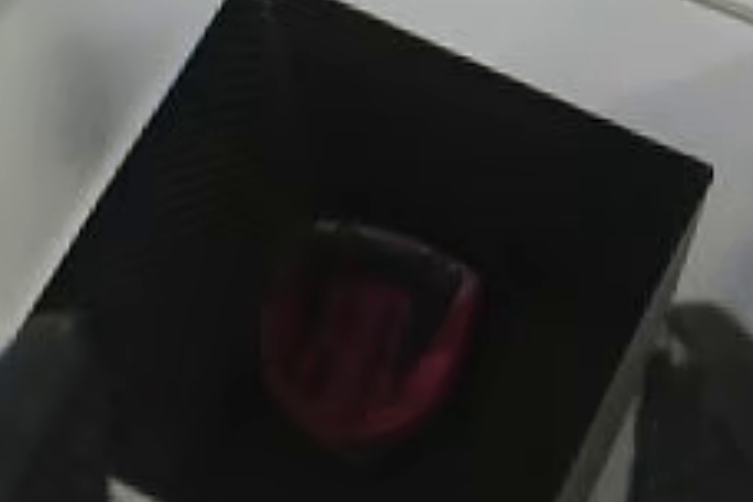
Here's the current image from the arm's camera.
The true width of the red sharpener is 1.5 inches.
